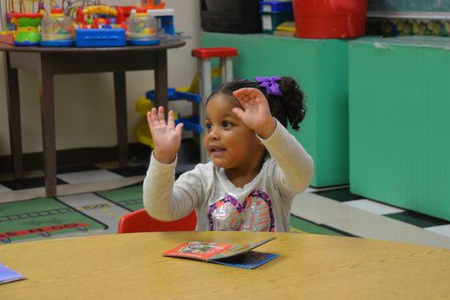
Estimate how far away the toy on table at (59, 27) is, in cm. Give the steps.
Opposite edges: (57, 8), (57, 46)
Physical size: about 17.3 cm
Size in the image = 46 - 8 = 38 px
Focal length: about 820 px
Depth = focal length * physical size / size in the image = 820 * 17.3 / 38 = 373.3 cm
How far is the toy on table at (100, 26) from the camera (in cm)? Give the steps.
Opposite edges: (75, 26), (125, 26)
Physical size: about 23.4 cm
Size in the image = 125 - 75 = 50 px
Depth = focal length * physical size / size in the image = 820 * 23.4 / 50 = 383.8 cm
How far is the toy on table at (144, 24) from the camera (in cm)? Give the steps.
Opposite edges: (141, 7), (141, 45)
Physical size: about 17.6 cm
Size in the image = 45 - 7 = 38 px
Depth = focal length * physical size / size in the image = 820 * 17.6 / 38 = 379.8 cm
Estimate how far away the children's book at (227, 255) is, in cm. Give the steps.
Opposite edges: (162, 255), (277, 256)
Physical size: about 17.3 cm
Size in the image = sqrt((277 - 162)^2 + (256 - 255)^2) = 115 px
Depth = focal length * physical size / size in the image = 820 * 17.3 / 115 = 123.4 cm
